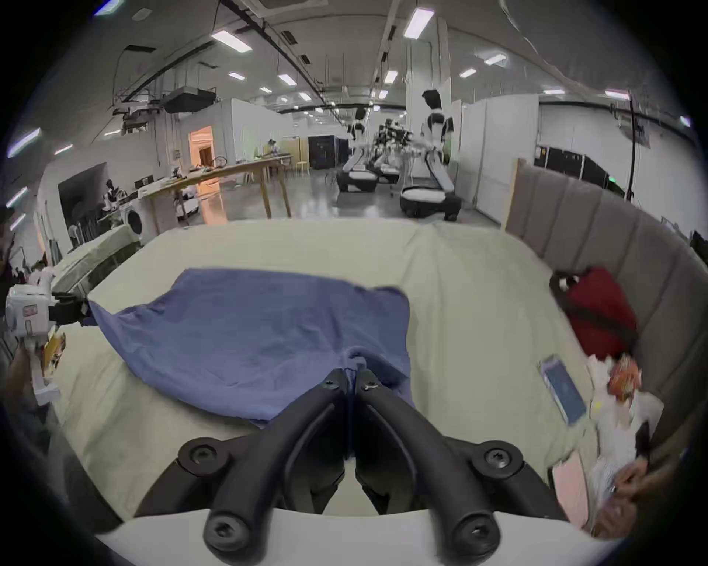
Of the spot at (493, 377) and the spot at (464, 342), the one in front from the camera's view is the spot at (493, 377).
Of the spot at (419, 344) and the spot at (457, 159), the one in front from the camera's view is the spot at (419, 344).
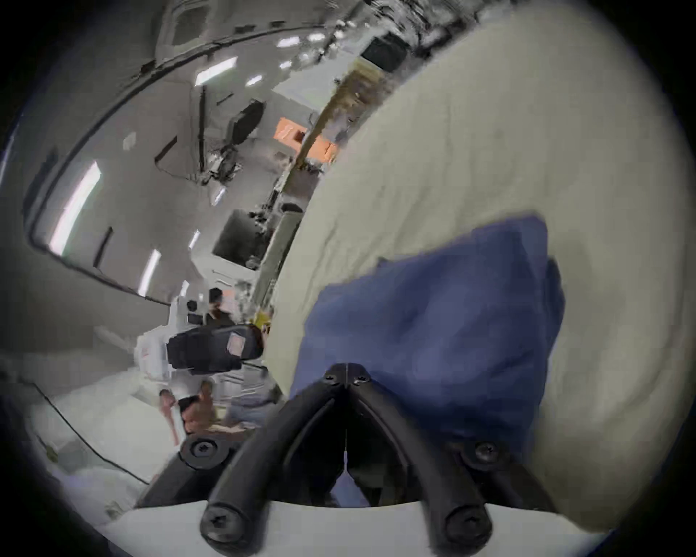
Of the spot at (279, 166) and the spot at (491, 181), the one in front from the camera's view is the spot at (491, 181).
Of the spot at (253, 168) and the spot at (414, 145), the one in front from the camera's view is the spot at (414, 145).
